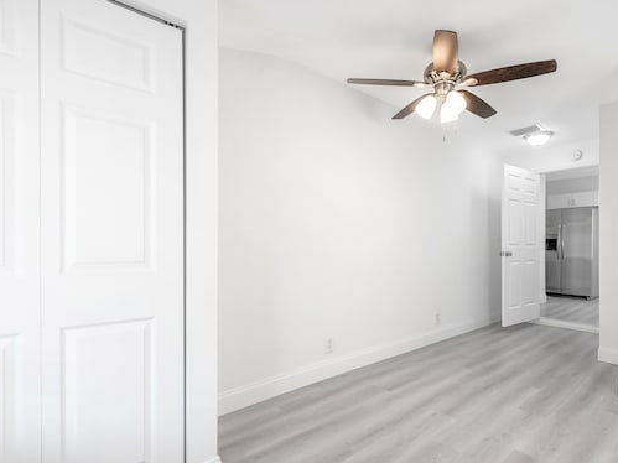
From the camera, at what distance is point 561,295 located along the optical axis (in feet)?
23.2

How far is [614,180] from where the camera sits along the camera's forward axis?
3.22m

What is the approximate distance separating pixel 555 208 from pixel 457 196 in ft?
14.5

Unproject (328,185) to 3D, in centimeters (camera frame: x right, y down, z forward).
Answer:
(19, -40, 310)

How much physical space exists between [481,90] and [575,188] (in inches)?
222

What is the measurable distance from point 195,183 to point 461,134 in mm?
3775

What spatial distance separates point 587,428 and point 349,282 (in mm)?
1973

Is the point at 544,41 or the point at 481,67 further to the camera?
the point at 481,67

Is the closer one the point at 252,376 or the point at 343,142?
the point at 252,376

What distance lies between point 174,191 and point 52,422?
992 mm

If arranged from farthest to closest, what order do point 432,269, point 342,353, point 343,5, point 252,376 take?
point 432,269 > point 342,353 > point 252,376 > point 343,5

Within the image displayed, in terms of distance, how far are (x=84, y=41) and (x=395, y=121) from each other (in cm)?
287

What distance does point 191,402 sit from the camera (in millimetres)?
1662

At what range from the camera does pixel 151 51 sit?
64.3 inches

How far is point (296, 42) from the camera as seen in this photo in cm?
258

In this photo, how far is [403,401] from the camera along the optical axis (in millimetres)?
2520

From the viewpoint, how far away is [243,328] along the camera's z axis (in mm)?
2585

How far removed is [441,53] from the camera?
7.38 ft

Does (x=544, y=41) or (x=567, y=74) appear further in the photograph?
(x=567, y=74)

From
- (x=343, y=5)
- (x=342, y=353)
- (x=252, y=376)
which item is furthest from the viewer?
(x=342, y=353)

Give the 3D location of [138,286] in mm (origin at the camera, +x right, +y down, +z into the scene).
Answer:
(-715, 237, 1576)

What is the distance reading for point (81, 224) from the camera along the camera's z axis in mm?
1479

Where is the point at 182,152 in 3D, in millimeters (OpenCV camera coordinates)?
(-566, -355, 1696)
